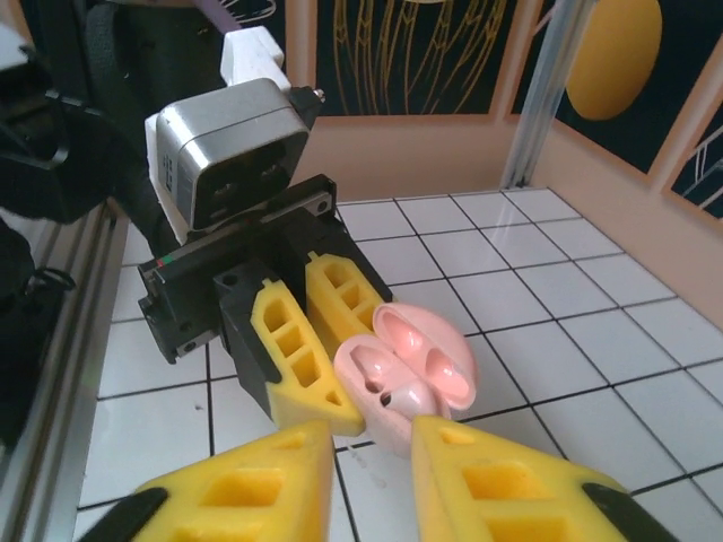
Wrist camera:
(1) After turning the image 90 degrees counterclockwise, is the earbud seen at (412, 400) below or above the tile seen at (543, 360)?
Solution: below
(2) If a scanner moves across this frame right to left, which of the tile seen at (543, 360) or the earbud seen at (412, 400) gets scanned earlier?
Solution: the tile
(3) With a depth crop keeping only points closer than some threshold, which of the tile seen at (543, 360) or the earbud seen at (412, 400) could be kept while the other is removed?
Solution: the earbud
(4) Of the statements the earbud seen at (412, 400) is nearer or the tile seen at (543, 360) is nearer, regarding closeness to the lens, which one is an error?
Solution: the tile is nearer
